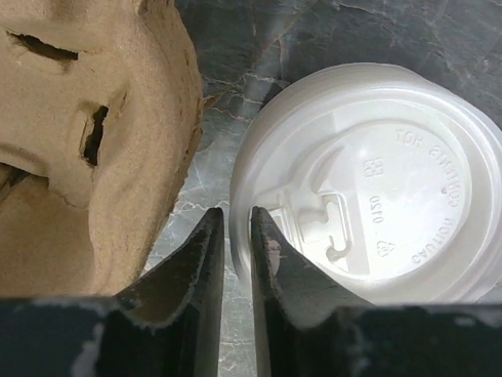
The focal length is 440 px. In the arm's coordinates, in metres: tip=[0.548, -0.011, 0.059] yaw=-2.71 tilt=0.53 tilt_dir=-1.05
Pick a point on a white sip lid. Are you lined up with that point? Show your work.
White sip lid: pixel (377, 166)
Spot straight below the gripper: (241, 171)
Error right in the image ~ 0.046 m
Error up in the image ~ 0.017 m
Image right, in the arm's axes = (cos(yaw), sin(yaw)) = (cos(-2.71), sin(-2.71)) = (-0.908, -0.418)
Image up, in the arm's axes = (-sin(yaw), cos(yaw)) = (0.418, -0.908)
Move = error right * image right + error up * image up = 0.046 * (-0.908, -0.418) + 0.017 * (0.418, -0.908) = (-0.035, -0.035) m
Goal = tip + move = (0.548, -0.011) + (-0.035, -0.035) = (0.513, -0.046) m
Length of the move = sqrt((-0.035)**2 + (-0.035)**2) = 0.049 m
Lined up (within 0.02 m)? 0.049 >= 0.02, so no
